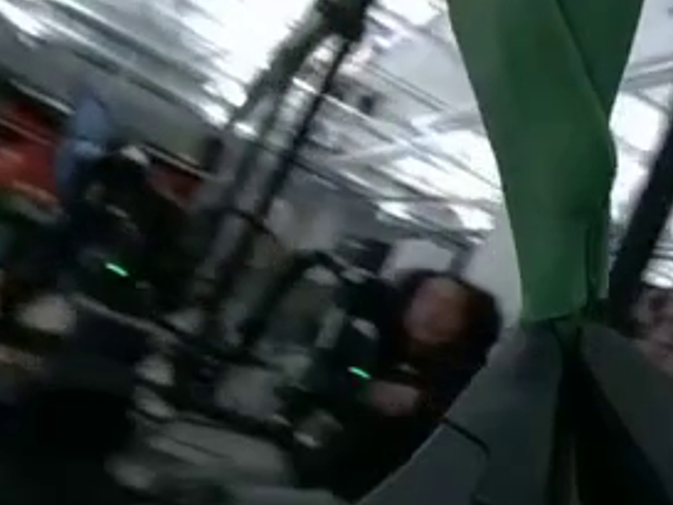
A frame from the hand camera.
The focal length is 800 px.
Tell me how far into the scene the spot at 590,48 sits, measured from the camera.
The camera is 3.8 in from the spot at 590,48.
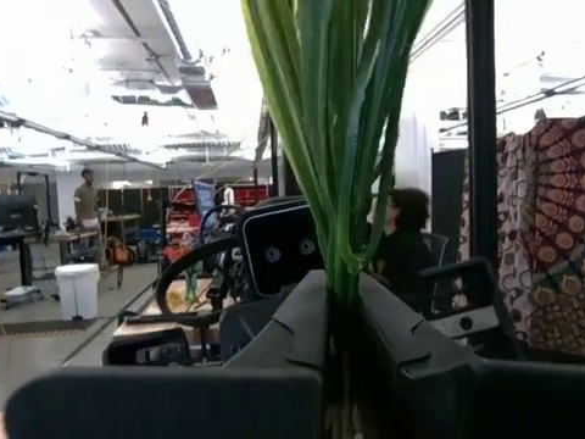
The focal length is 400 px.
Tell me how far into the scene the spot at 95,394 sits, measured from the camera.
The camera is 1.4 in from the spot at 95,394.
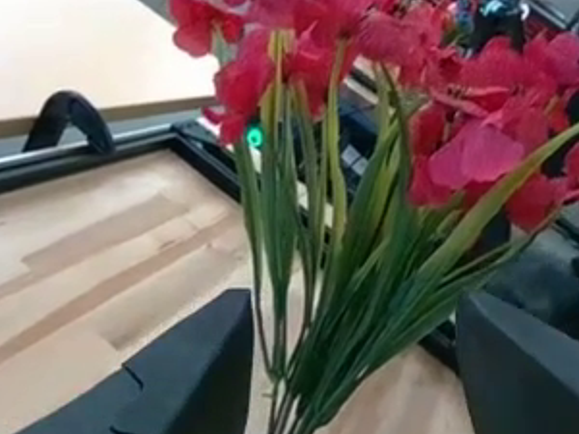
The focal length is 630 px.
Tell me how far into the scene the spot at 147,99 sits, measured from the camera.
The camera is 35.7 in from the spot at 147,99.
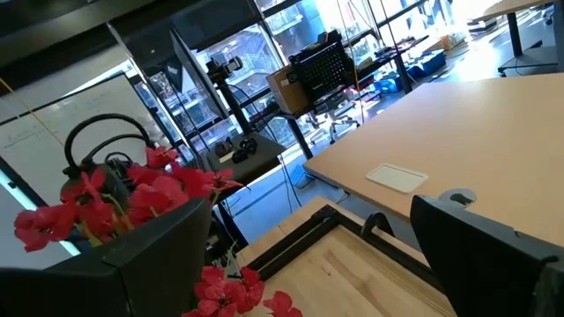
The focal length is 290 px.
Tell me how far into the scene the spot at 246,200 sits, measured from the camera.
The camera is 124.1 in from the spot at 246,200.
